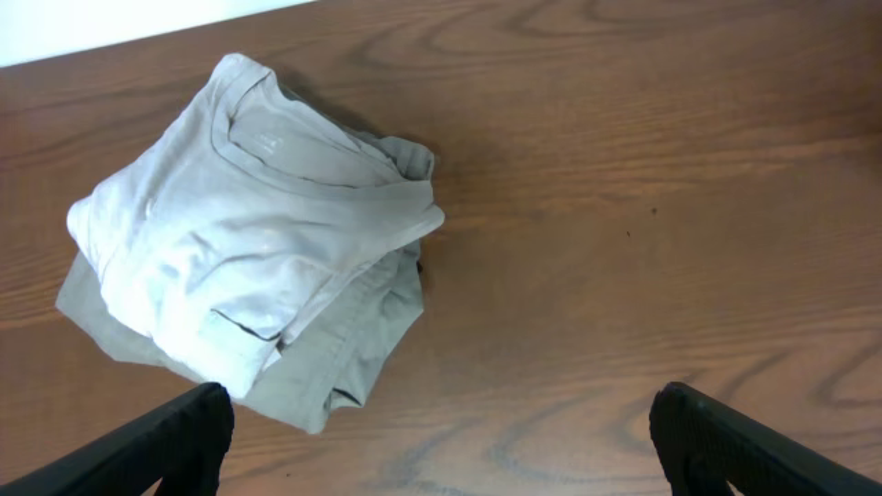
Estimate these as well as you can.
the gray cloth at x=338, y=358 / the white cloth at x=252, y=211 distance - 127mm
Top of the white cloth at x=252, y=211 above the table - 177mm
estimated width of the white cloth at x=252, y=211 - 204mm
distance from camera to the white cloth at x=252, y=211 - 310mm
